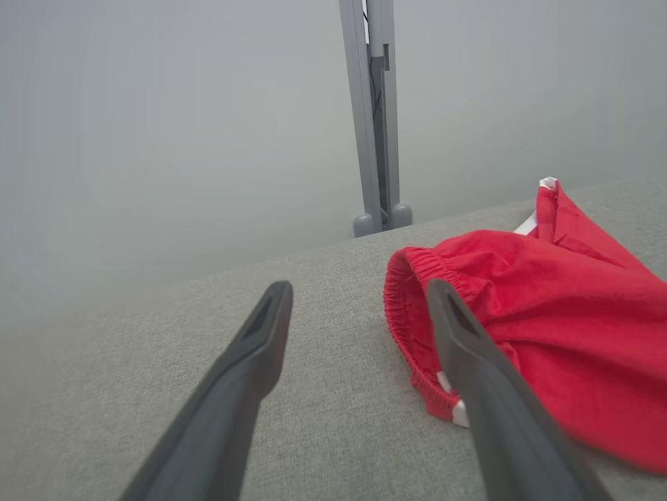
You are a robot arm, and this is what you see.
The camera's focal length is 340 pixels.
In the depth comparison of pixel (33, 345) and pixel (189, 352), the closer one is pixel (189, 352).
A straight line from pixel (400, 88) to pixel (70, 70) would be 44 cm long.
Between pixel (48, 305) and pixel (70, 70), the one lying at greater depth is pixel (48, 305).
